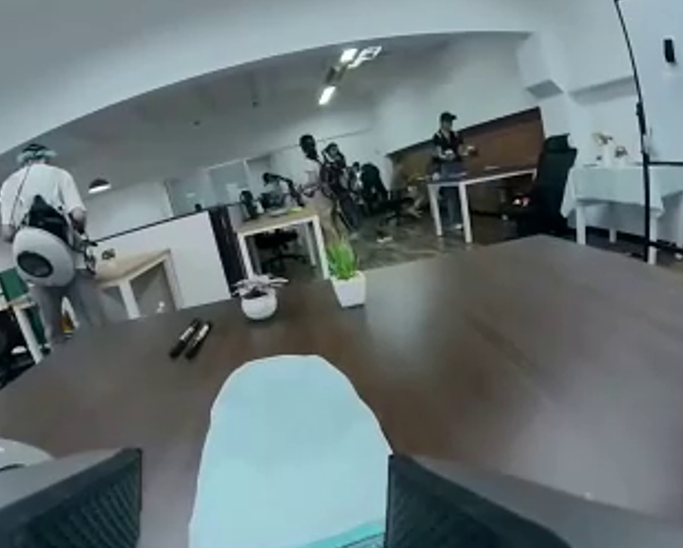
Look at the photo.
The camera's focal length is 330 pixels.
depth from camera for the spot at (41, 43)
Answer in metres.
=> 1.924 metres.
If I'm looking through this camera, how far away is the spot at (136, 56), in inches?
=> 87.3 inches.
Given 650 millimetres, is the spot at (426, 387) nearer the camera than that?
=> Yep.
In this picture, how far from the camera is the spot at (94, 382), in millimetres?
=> 413 millimetres.
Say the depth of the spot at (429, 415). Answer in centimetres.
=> 28.6 centimetres.
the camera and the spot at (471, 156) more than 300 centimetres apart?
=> Yep.
